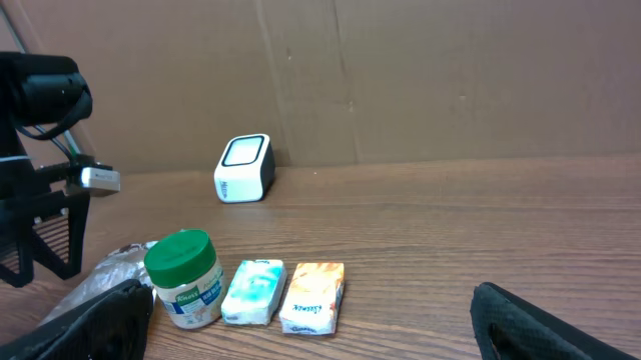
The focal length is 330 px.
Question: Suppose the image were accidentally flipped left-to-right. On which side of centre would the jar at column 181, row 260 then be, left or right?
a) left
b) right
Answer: b)

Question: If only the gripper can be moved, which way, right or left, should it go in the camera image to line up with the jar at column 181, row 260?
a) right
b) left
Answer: b)

